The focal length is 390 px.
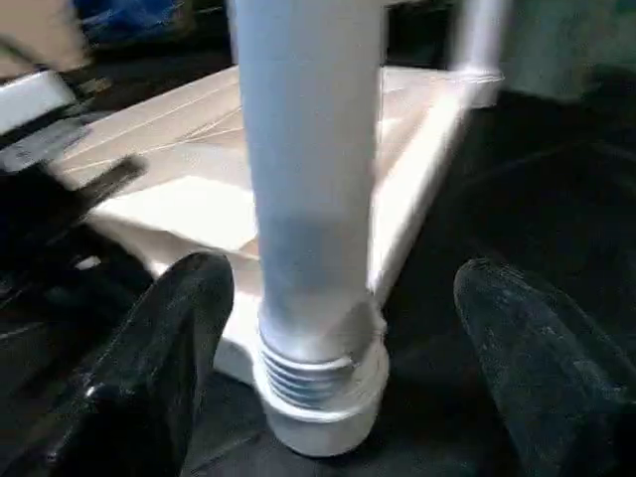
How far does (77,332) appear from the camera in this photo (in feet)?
0.78

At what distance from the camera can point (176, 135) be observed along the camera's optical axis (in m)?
0.44

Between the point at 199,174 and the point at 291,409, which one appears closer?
the point at 291,409

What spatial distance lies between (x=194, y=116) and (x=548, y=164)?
0.41 meters

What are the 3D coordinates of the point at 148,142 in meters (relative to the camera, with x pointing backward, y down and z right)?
(-0.413, -0.106, -0.176)

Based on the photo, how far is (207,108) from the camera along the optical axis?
47.8cm

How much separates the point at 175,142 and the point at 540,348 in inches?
16.96

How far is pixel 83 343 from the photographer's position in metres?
0.23

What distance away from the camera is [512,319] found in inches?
2.98

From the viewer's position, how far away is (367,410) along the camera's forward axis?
0.17 metres

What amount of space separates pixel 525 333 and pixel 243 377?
165 millimetres

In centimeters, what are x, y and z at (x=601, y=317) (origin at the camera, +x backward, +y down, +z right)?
(-24.8, 4.9, 18.4)

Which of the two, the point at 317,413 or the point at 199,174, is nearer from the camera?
the point at 317,413

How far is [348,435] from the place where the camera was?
0.547 feet

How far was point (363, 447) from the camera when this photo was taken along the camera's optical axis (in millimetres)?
182

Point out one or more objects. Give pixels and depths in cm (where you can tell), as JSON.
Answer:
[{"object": "white tabletop", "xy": [200, 149], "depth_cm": 40.7}, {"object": "white tapered leg", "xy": [309, 190]}, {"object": "black mat", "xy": [556, 199]}]
